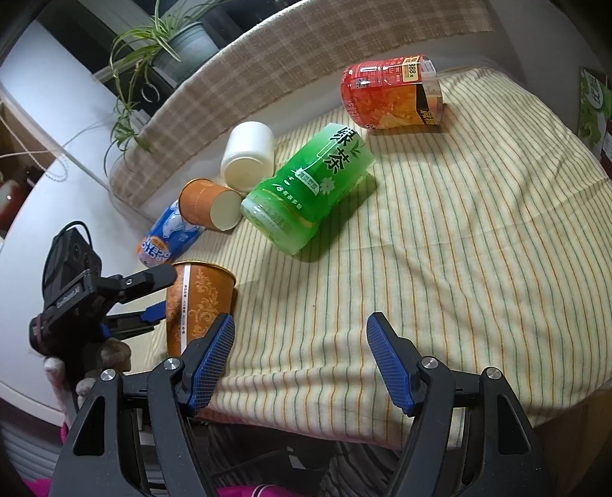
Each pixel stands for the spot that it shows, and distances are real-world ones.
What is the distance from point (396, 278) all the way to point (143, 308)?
16.35 inches

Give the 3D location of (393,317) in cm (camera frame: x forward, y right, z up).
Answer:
(14.1, 5.7, -4.4)

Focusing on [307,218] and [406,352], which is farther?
[307,218]

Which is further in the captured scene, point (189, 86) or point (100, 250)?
point (100, 250)

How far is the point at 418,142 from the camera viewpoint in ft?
0.680

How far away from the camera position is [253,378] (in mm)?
160

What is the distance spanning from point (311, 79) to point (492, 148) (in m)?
0.281

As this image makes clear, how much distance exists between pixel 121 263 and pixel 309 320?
601mm

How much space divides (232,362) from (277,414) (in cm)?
6.6

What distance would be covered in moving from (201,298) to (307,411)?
0.399 ft

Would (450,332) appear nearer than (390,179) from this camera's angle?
Yes

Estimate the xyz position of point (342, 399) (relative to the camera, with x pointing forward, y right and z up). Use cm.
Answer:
(12.4, 2.3, -9.4)

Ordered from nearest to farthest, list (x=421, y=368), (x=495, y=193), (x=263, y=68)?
(x=421, y=368)
(x=495, y=193)
(x=263, y=68)

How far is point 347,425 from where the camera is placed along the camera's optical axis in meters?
0.116

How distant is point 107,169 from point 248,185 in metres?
0.556

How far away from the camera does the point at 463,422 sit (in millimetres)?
83

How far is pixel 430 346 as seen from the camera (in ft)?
0.386

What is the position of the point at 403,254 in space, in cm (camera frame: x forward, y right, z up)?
(15.8, 6.9, -0.4)

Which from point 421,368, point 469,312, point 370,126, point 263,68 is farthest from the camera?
point 263,68

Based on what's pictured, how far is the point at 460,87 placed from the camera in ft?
0.657

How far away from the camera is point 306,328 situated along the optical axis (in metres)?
0.170

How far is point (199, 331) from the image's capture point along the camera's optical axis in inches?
6.72

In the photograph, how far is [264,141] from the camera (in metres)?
0.290
